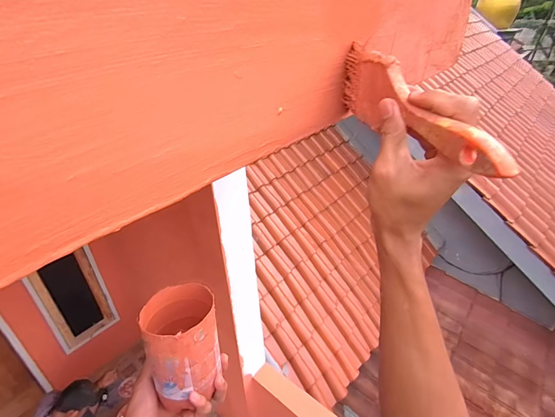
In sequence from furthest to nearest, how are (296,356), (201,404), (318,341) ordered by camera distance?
(318,341) > (296,356) > (201,404)

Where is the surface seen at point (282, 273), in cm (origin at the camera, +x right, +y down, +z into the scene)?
(4.3, 54.8, 268.5)

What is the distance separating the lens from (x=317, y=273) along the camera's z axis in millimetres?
2873

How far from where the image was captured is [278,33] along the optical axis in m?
0.24

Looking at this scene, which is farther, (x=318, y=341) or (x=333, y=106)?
(x=318, y=341)

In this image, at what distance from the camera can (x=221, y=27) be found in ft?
0.66

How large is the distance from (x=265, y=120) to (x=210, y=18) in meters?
0.09

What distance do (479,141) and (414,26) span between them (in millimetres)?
296

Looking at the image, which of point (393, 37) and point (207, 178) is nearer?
point (207, 178)

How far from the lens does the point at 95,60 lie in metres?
0.15

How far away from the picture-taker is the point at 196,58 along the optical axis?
0.19 meters

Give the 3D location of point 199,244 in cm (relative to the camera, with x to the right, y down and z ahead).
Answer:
(-35.8, 16.3, 146.3)

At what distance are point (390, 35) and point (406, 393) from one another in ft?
1.24

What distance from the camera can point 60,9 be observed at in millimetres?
137

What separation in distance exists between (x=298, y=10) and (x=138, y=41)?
136mm

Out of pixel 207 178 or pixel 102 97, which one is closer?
pixel 102 97

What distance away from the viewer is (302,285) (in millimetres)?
2772

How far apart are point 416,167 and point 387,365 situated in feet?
0.63

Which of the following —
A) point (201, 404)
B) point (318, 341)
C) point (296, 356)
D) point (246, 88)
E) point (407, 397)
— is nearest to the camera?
point (246, 88)

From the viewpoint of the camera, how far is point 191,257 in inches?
59.38

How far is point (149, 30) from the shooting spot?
0.548ft

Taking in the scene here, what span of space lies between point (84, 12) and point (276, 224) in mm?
2827

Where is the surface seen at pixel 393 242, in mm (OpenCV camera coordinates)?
(101, 29, 279)
